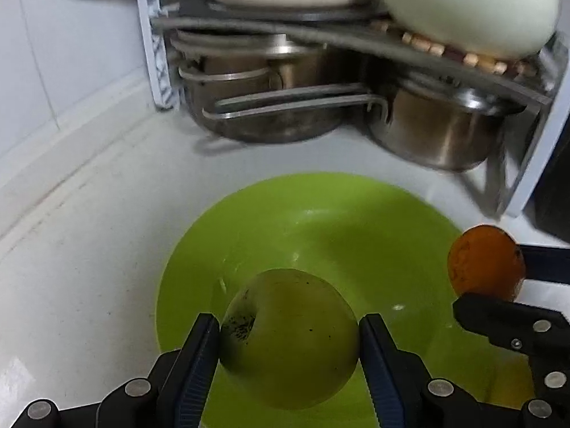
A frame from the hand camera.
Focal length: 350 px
Of the lime-green plate and the green apple, the lower depth value goes to the green apple.
The real width of the green apple is roughly 4 centimeters.
The actual distance between the green apple near x=290, y=332 and the lime-green plate near x=363, y=234 is close to 18 centimeters.
